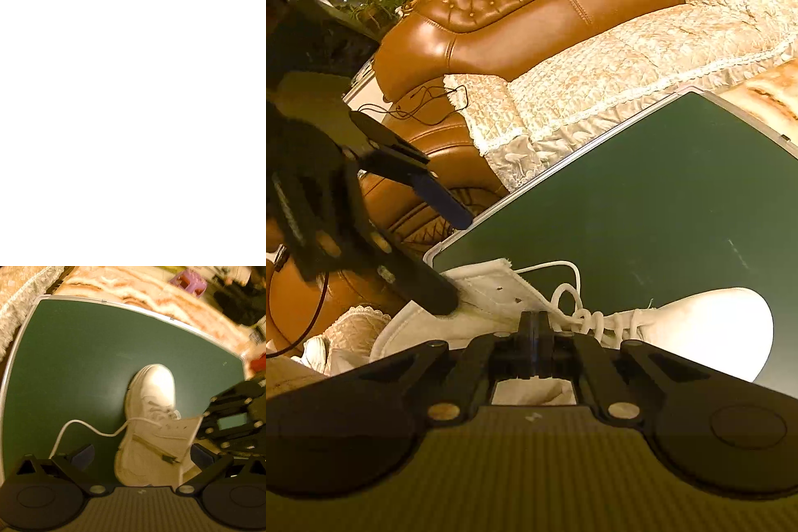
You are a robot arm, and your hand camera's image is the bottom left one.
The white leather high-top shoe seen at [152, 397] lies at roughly 30.2 cm from the camera.
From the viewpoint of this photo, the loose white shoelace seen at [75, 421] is 31.2 cm away.
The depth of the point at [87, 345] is 35.2 cm.
